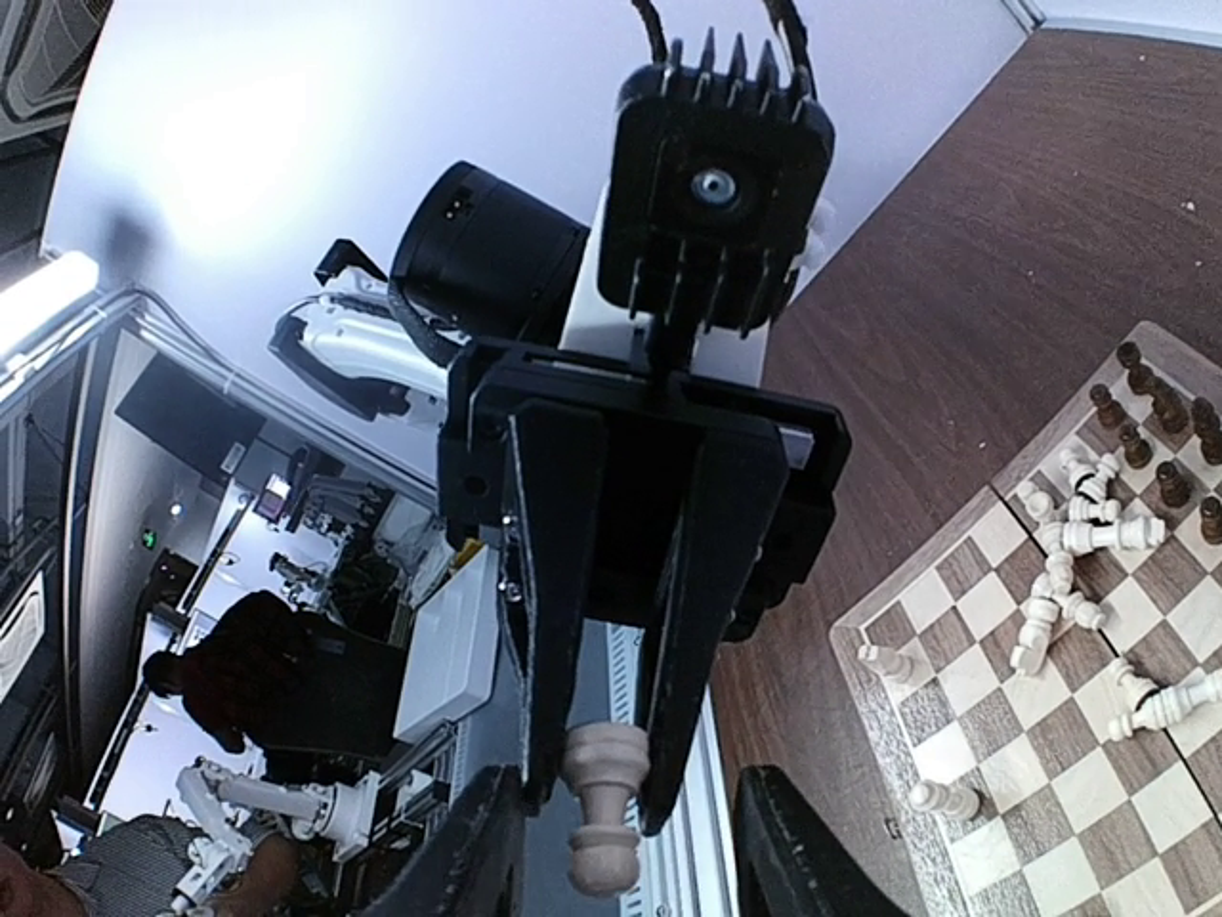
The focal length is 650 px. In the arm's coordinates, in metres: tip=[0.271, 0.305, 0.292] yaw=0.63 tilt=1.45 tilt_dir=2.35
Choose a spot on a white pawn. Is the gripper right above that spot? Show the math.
White pawn: at (604, 765)
Spot straight below the gripper: (630, 800)
Gap right in the picture ~ 0.001 m
Gap up in the picture ~ 0.004 m
Picture right, in the arm's axes = (cos(yaw), sin(yaw)) = (cos(0.63), sin(0.63)) = (0.808, 0.589)
Picture up, in the arm's axes = (-sin(yaw), cos(yaw)) = (-0.589, 0.808)
Move = gap right * picture right + gap up * picture up = 0.001 * (0.808, 0.589) + 0.004 * (-0.589, 0.808) = (-0.002, 0.004) m
New position = tip + move = (0.271, 0.305) + (-0.002, 0.004) = (0.269, 0.309) m
Length of the move = sqrt((-0.002)**2 + 0.004**2) = 0.004 m
Lined up (within 0.02 m)? 0.004 < 0.02, so yes
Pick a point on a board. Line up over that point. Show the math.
Board: at (1093, 826)
Spot straight below the gripper: (630, 800)
Gap right in the picture ~ 0.011 m
Gap up in the picture ~ 0.025 m (measured in the arm's xy plane; from this camera angle, the point appears below the landing spot)
Picture right, in the arm's axes = (cos(yaw), sin(yaw)) = (cos(0.63), sin(0.63)) = (0.808, 0.589)
Picture up, in the arm's axes = (-sin(yaw), cos(yaw)) = (-0.589, 0.808)
Move = gap right * picture right + gap up * picture up = 0.011 * (0.808, 0.589) + 0.025 * (-0.589, 0.808) = (-0.006, 0.027) m
New position = tip + move = (0.271, 0.305) + (-0.006, 0.027) = (0.265, 0.332) m
Length of the move = sqrt((-0.006)**2 + 0.027**2) = 0.028 m
Lined up before the move (within 0.02 m)? 0.028 >= 0.02, so no
